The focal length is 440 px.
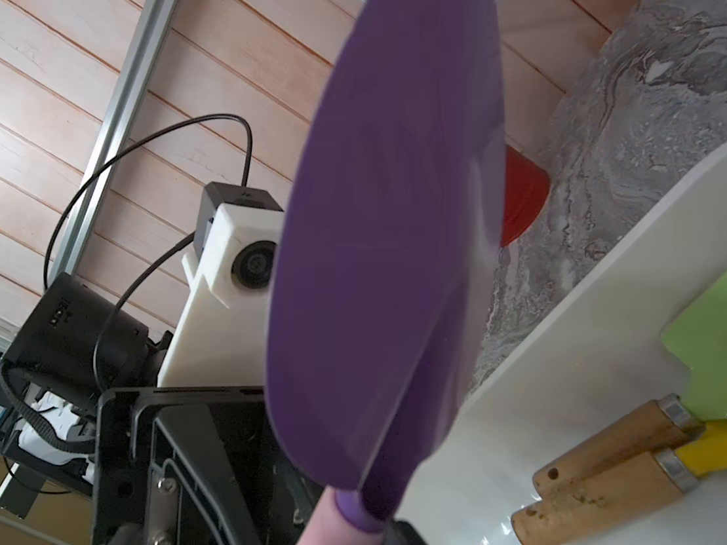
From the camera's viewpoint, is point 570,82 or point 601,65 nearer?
point 601,65

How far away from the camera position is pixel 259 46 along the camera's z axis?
527 mm

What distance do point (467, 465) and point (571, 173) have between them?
0.271 meters

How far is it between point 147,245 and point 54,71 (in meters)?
0.231

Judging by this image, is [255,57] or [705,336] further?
[255,57]

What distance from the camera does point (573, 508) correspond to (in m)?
0.255

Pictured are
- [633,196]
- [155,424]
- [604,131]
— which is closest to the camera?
[155,424]

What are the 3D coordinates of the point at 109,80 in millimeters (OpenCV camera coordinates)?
(-317, -225, 507)

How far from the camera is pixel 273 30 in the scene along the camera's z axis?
52.4cm

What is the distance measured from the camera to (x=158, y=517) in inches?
5.29

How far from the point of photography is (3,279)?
0.558m

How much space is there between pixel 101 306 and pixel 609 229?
0.357 metres

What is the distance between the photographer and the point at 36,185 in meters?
0.528

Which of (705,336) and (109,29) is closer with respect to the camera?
(705,336)

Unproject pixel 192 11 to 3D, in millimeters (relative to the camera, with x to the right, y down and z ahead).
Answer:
(-204, -289, 506)

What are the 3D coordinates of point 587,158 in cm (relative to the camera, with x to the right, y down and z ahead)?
(18.6, -9.1, 43.9)

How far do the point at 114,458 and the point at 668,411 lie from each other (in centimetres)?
26.2

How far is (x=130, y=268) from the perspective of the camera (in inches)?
23.02

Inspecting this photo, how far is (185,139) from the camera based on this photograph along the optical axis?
54.7 centimetres

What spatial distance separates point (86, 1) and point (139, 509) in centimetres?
56.1

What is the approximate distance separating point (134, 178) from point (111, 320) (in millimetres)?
432

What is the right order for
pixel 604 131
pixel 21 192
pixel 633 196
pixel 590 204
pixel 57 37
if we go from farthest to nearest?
pixel 21 192
pixel 57 37
pixel 604 131
pixel 590 204
pixel 633 196

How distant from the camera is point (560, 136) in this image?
1.604 feet
